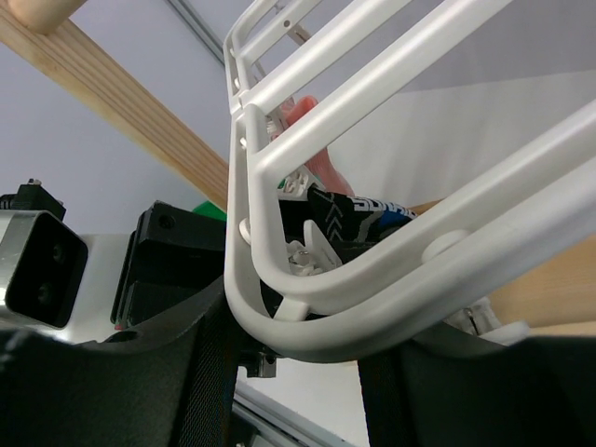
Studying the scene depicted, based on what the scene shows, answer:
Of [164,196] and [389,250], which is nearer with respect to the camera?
[389,250]

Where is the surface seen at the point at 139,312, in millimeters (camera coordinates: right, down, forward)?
(-72, 38, 160)

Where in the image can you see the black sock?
(349, 212)

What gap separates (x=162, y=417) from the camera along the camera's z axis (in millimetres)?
65

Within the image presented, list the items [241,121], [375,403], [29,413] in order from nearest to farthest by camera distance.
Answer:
[29,413] < [375,403] < [241,121]

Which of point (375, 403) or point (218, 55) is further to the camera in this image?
point (218, 55)

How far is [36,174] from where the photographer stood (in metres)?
0.684

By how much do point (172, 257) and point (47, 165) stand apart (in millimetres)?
687

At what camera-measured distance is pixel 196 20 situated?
2.846 feet

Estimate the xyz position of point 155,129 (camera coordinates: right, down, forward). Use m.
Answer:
(-0.129, -0.084, 0.317)

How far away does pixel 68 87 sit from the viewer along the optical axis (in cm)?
26.4

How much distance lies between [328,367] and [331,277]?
0.557 metres

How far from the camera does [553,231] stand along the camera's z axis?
7.2 centimetres

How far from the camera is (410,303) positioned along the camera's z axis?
0.077 meters

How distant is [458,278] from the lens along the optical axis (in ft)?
0.248

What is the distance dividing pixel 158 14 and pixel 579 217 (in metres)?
0.971

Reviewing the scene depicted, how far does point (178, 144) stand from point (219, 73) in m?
0.723

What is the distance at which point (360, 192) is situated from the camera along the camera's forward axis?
740 mm
